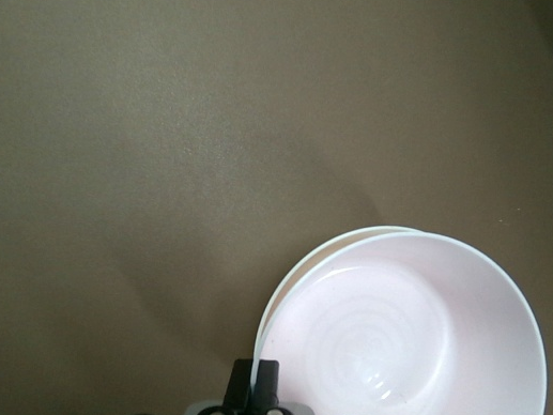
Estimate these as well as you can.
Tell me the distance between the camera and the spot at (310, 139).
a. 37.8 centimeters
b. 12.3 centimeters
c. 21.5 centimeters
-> c
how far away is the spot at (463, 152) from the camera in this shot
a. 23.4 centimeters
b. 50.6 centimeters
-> a
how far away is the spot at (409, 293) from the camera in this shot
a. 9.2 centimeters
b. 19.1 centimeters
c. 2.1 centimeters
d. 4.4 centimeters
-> b
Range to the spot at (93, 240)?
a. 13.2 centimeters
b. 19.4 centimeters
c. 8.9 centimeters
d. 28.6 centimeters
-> b
